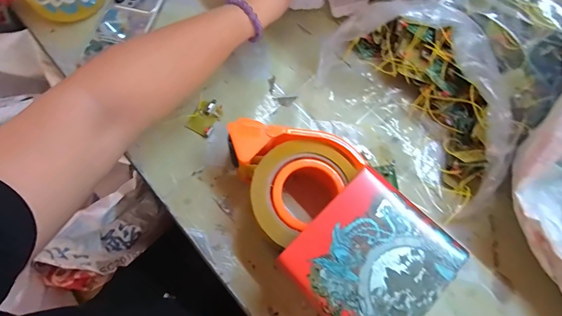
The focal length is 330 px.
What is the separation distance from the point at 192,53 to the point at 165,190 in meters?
0.160

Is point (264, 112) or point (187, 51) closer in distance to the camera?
point (187, 51)

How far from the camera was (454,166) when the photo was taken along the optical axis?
390 millimetres

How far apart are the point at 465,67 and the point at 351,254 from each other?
0.764 ft

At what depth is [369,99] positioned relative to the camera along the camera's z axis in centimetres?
43.1

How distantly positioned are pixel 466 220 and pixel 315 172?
0.565ft

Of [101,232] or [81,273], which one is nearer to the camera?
[101,232]

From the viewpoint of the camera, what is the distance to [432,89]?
0.410m

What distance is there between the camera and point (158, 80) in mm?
306

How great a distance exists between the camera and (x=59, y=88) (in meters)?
0.266

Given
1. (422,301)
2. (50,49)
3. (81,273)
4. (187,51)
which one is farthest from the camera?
(81,273)

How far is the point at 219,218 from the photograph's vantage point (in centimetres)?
37.4

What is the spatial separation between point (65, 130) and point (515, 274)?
17.87 inches

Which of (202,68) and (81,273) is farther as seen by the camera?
(81,273)

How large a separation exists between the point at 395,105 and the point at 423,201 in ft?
0.404

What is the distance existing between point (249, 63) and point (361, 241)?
271 mm

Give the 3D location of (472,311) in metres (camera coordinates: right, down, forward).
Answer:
(0.191, 0.153, 0.364)

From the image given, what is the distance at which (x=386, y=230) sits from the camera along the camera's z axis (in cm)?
29.1

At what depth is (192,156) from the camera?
0.394 meters

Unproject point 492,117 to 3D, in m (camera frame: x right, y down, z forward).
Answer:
(0.218, -0.043, 0.363)

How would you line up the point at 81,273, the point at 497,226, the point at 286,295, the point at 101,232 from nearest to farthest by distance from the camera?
1. the point at 286,295
2. the point at 497,226
3. the point at 101,232
4. the point at 81,273

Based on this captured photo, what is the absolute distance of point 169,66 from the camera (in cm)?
31.0

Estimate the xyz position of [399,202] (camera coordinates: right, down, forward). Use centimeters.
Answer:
(10.1, 3.7, 30.1)
